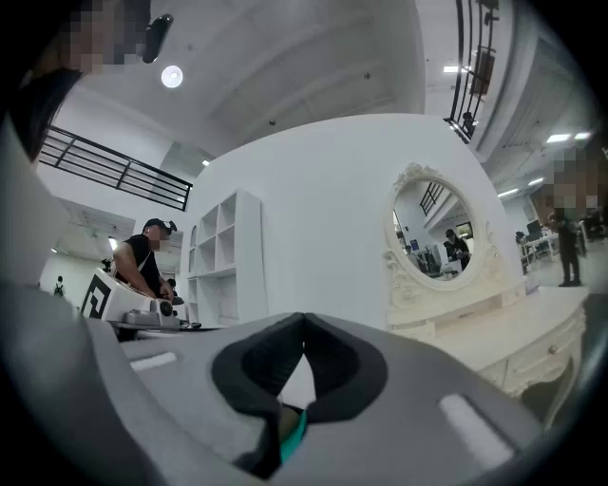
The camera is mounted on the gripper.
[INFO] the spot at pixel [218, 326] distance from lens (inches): 47.9
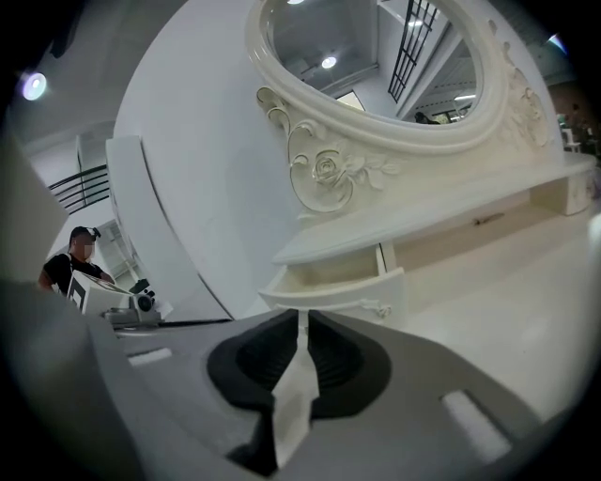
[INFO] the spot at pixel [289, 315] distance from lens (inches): 3.8
